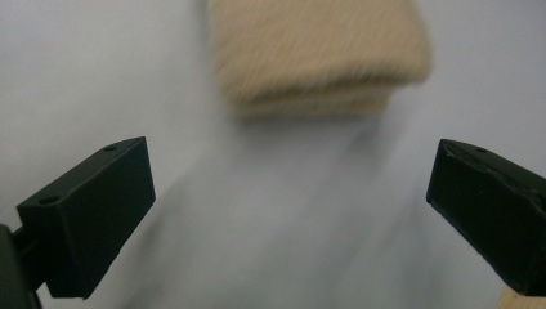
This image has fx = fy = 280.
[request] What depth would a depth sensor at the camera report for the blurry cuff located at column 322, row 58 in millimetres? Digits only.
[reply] 93
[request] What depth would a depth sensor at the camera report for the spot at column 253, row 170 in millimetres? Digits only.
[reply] 119
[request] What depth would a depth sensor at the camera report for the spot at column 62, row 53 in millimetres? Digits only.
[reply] 133
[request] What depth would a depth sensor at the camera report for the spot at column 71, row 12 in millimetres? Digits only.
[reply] 143
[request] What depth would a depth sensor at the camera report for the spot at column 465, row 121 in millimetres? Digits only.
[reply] 140
